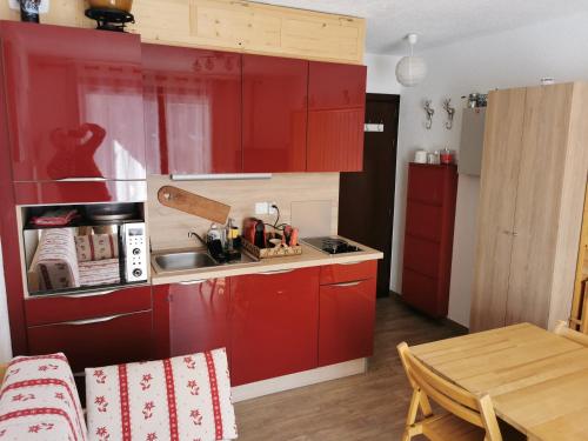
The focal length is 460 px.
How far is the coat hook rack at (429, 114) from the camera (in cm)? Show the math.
Edge pixels: (427, 99), (430, 129)
True size ≈ 28.0 cm
Apparent size = sqrt((430 - 427)^2 + (129 - 99)^2) = 30 px
Depth = focal length * true size / apparent size = 460 * 28.0 / 30 = 429.3 cm
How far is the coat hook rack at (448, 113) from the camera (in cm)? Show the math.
Edge pixels: (447, 97), (451, 128)
True size ≈ 27.7 cm
Apparent size = sqrt((451 - 447)^2 + (128 - 97)^2) = 31 px
Depth = focal length * true size / apparent size = 460 * 27.7 / 31 = 411.0 cm
